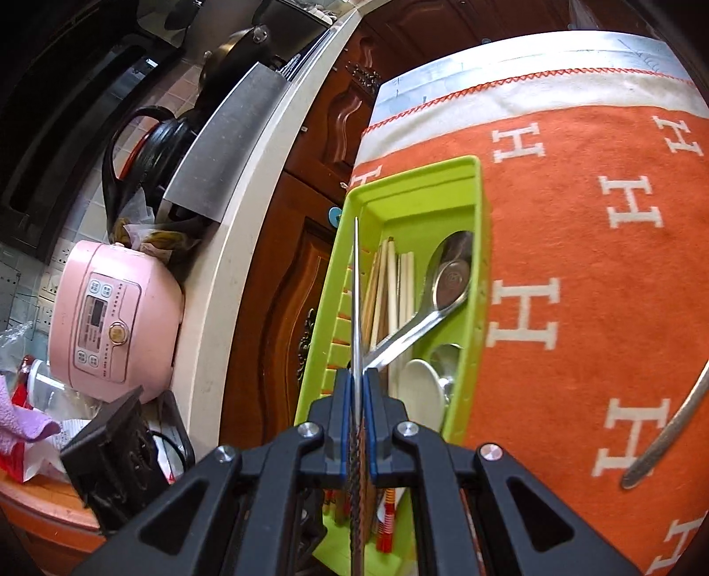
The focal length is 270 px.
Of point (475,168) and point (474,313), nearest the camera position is point (474,313).
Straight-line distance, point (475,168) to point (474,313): 3.9 in.
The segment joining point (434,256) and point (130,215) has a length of 18.0 in.
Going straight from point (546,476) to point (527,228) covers 6.3 in.
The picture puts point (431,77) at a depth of 10.7 in.
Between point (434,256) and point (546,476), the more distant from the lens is point (434,256).
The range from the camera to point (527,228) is 6.1 in.
